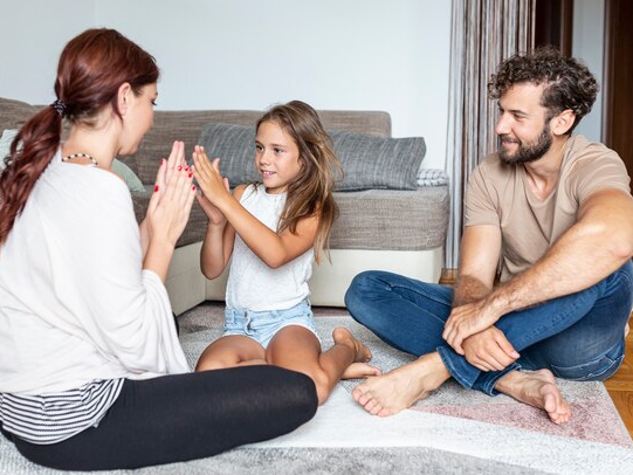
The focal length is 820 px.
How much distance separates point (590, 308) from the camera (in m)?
1.91

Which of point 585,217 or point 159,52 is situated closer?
point 585,217

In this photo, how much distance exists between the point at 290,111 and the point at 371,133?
1916mm

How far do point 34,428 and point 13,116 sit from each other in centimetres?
222

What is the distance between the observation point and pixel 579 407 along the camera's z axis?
1.99m

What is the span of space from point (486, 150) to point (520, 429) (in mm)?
2584

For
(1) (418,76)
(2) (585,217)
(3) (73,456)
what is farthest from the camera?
(1) (418,76)

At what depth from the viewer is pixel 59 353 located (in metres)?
1.40

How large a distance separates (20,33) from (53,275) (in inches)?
115

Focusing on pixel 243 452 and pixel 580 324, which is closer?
pixel 243 452

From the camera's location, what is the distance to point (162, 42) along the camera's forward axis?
15.0ft

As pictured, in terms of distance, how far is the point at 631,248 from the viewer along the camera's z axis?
1822 millimetres

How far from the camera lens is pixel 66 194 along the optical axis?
1.36 meters

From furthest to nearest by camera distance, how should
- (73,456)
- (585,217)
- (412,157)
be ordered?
(412,157) > (585,217) > (73,456)

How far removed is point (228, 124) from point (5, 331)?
2.62m

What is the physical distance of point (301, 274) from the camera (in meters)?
2.17

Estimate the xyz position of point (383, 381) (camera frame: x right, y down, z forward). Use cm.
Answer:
(16, 34, 193)

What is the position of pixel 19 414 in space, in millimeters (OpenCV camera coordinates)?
(-516, 308, 1413)

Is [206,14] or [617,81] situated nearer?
[206,14]

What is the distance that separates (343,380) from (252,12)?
2.84 meters

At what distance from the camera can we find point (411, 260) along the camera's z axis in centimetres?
316

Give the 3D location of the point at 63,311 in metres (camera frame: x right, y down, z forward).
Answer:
(-0.43, 0.13, 1.39)

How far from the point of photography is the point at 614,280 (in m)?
1.94
